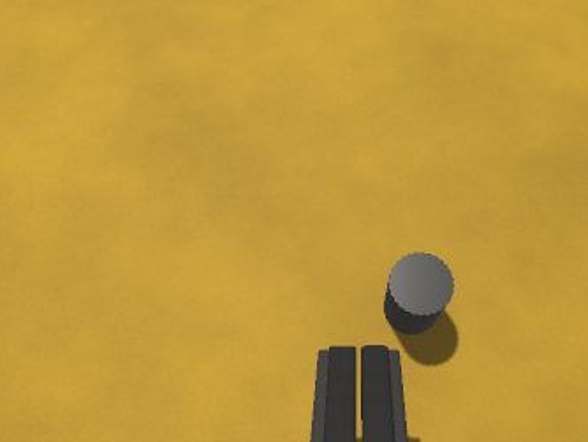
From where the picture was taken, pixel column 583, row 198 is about 7.1 inches away.
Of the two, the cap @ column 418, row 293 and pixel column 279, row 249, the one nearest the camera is the cap @ column 418, row 293.
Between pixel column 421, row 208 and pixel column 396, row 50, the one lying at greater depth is pixel column 396, row 50.
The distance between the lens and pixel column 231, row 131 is 8.2 inches.
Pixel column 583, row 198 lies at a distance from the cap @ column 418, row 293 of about 3.4 inches.
